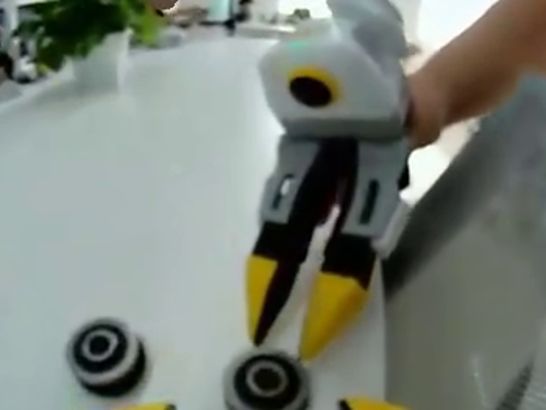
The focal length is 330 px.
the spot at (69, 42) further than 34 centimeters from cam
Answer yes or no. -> yes
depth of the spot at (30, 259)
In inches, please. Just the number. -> 8.4
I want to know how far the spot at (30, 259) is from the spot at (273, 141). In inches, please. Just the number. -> 12.3
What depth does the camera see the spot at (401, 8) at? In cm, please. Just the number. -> 410.6
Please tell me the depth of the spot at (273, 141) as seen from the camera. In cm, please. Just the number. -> 42.5
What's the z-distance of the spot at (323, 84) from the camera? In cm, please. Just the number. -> 15.7
